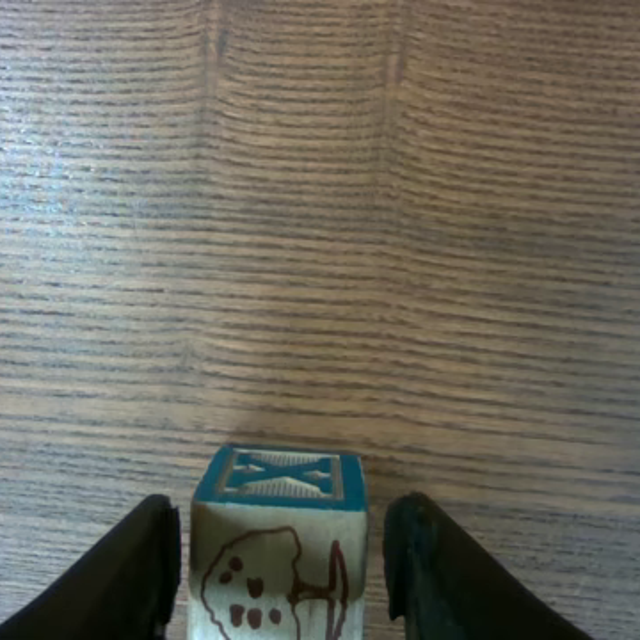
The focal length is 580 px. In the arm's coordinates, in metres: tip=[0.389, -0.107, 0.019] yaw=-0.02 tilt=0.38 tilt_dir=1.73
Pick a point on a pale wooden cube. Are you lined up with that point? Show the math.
Pale wooden cube: pixel (276, 479)
Where the gripper would land: (286, 525)
Error right in the image ≈ -0.003 m
Error up in the image ≈ 0.004 m
Image right, in the arm's axes = (cos(yaw), sin(yaw)) = (cos(-0.02), sin(-0.02)) = (1.000, -0.020)
Image up, in the arm's axes = (-sin(yaw), cos(yaw)) = (0.020, 1.000)
Move = error right * image right + error up * image up = -0.003 * (1.000, -0.020) + 0.004 * (0.020, 1.000) = (-0.003, 0.004) m
Goal = tip + move = (0.389, -0.107) + (-0.003, 0.004) = (0.386, -0.103) m
Distance to move = sqrt((-0.003)^2 + 0.004^2) = 0.005 m
Lined up (within 0.02 m)? 0.005 < 0.02, so yes
